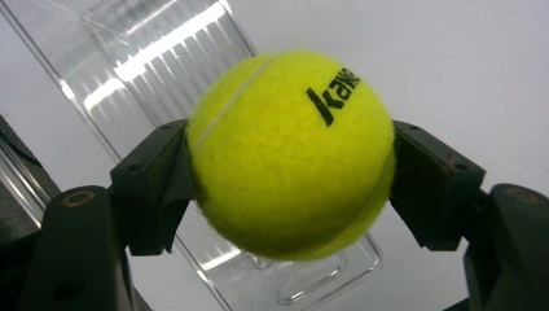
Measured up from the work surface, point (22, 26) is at 0.0 cm.
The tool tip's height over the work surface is 12.1 cm.
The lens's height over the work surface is 22.8 cm.
